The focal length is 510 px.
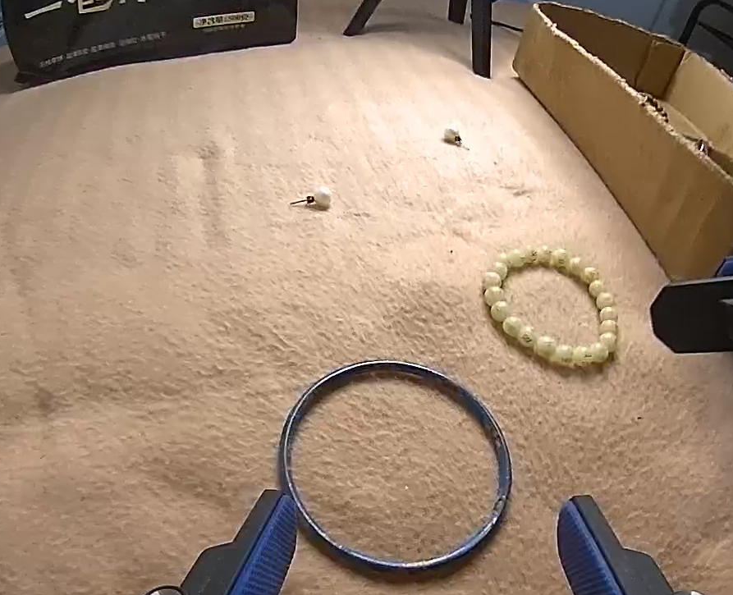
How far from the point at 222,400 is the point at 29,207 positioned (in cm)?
16.4

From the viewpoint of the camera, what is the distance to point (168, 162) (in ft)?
0.794

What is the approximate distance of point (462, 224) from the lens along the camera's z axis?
22.8cm

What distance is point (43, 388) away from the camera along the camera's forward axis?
152 mm

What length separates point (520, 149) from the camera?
279mm

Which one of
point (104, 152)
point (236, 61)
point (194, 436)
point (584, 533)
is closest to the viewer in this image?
point (584, 533)

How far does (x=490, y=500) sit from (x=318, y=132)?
0.209 m

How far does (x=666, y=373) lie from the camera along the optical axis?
0.180 metres

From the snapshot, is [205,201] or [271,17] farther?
[271,17]

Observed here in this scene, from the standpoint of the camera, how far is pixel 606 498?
5.65 inches

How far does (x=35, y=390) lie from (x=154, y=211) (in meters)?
0.098

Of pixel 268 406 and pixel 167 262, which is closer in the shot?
pixel 268 406

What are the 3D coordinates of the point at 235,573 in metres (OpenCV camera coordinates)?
(-0.025, 0.048, 0.079)

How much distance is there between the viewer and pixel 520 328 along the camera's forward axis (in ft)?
0.597

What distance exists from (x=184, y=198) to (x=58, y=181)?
82mm

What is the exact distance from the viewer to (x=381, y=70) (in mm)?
337

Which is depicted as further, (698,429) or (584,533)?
(698,429)

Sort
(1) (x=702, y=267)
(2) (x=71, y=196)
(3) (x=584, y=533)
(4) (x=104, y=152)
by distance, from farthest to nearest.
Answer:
(4) (x=104, y=152) → (2) (x=71, y=196) → (1) (x=702, y=267) → (3) (x=584, y=533)

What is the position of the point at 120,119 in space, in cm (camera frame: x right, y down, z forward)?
(-15.2, -11.3, 27.2)

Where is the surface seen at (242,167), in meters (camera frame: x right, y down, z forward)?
(-0.062, -0.066, 0.242)

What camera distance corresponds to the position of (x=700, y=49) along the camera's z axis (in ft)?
5.811

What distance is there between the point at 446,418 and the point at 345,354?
1.60 inches

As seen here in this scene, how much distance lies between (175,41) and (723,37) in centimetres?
197.8
